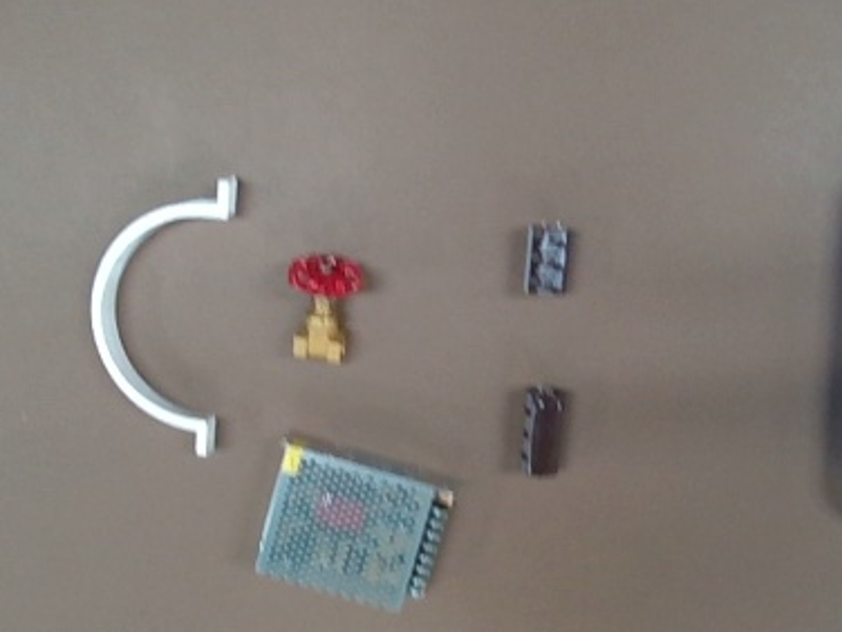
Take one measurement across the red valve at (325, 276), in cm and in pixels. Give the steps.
True size ≈ 4.9 cm
Endpoints: (289, 276), (361, 276)
Size in pixels = 361 − 289 = 72 px
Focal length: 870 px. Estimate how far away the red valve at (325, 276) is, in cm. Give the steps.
Distance from the camera = focal length × true size ÷ size in pixels = 870 × 4.9 ÷ 72 = 59.2 cm
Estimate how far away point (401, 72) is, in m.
0.604
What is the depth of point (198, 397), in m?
0.647
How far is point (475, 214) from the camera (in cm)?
62.0
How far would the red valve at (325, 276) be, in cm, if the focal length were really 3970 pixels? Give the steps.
Distance from the camera = focal length × true size ÷ size in pixels = 3970 × 4.9 ÷ 72 = 270.2 cm
